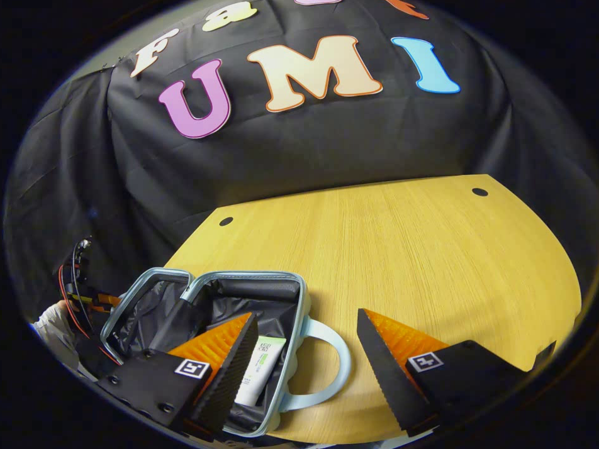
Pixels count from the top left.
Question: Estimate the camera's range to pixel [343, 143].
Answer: 22.7 inches

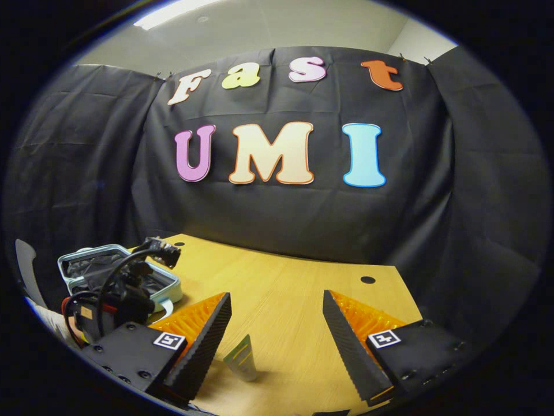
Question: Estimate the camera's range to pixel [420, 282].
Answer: 25.8 inches

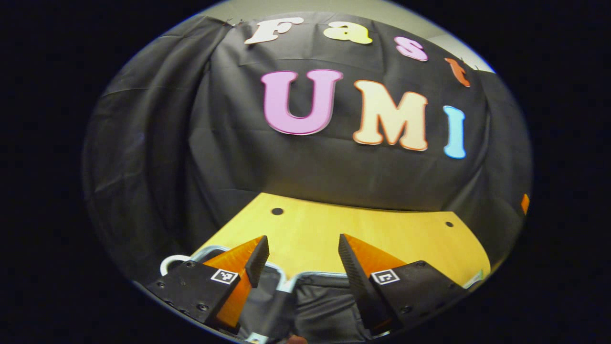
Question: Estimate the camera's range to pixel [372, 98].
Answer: 18.1 inches

